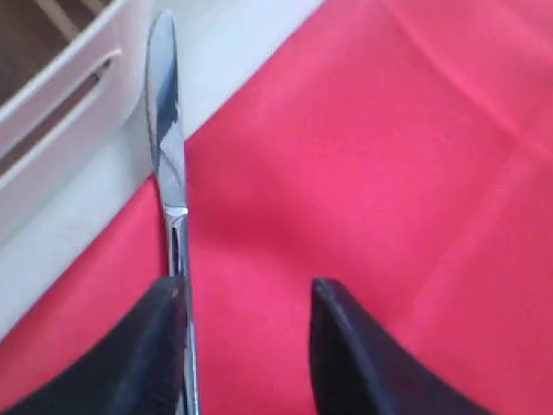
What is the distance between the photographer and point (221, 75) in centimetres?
27.4

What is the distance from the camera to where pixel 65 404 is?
0.229 ft

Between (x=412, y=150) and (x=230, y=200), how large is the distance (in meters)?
0.100

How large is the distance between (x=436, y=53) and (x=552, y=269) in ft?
0.420

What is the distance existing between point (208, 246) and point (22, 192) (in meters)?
0.097

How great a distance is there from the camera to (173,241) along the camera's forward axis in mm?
256

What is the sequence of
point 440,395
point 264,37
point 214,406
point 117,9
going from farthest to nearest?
point 264,37
point 214,406
point 117,9
point 440,395

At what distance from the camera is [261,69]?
0.910ft

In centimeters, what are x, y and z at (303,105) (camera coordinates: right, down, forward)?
(1.4, -5.3, 27.8)

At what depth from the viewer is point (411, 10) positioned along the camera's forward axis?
0.297m

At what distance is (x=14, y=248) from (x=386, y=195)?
181mm

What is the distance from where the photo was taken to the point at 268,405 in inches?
10.16

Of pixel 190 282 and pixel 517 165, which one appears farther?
pixel 517 165

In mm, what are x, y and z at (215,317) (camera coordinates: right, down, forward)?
(-29, 52, 258)

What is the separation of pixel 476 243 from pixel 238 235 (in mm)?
123

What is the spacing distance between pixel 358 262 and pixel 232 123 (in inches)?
3.68

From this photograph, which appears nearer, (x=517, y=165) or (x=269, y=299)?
(x=269, y=299)

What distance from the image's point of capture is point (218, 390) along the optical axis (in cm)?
25.4

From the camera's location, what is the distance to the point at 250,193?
0.879ft

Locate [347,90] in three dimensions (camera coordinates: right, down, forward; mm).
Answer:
(37, -61, 284)

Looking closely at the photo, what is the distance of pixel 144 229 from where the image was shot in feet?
0.840

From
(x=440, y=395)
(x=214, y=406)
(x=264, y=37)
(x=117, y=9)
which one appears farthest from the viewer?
(x=264, y=37)

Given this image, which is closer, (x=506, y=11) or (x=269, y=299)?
(x=269, y=299)
